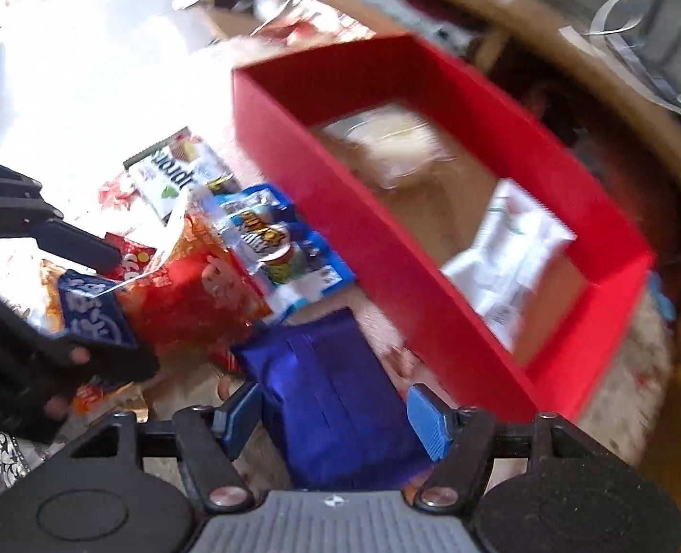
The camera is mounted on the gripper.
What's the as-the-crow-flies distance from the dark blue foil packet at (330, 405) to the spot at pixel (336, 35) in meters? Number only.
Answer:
0.407
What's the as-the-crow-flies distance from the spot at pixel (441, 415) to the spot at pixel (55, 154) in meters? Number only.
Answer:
0.349
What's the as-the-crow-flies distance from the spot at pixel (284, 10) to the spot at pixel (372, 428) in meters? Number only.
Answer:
0.496
